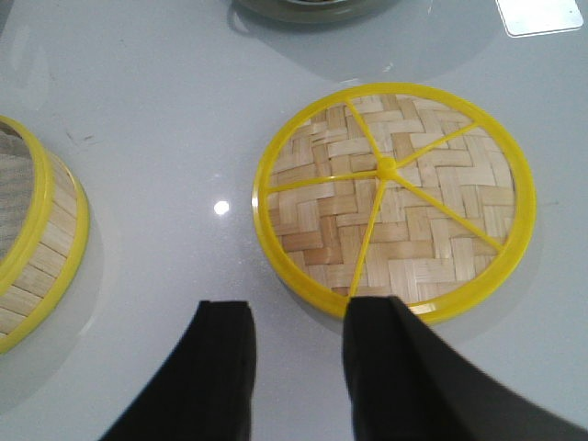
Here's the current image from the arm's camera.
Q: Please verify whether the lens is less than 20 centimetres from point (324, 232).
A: no
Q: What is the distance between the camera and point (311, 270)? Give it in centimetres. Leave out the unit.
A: 33.8
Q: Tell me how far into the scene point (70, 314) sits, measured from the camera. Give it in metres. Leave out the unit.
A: 0.373
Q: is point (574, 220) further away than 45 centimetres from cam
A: no
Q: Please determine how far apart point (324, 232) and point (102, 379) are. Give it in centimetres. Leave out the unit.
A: 20.1
